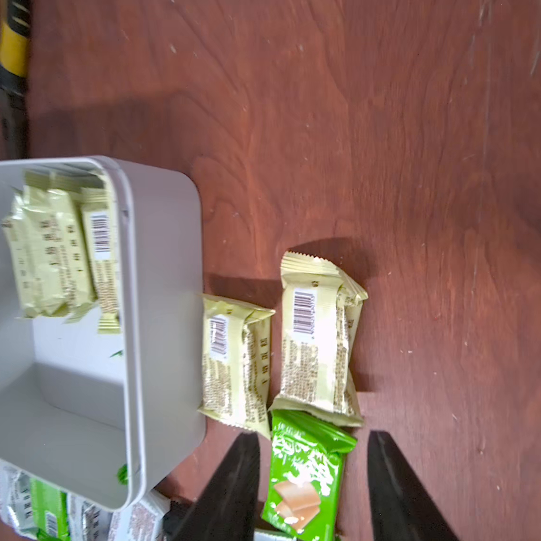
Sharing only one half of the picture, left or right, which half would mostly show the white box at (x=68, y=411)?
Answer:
left
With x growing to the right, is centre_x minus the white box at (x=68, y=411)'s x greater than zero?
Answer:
yes
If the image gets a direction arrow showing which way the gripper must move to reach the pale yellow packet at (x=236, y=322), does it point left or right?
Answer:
left
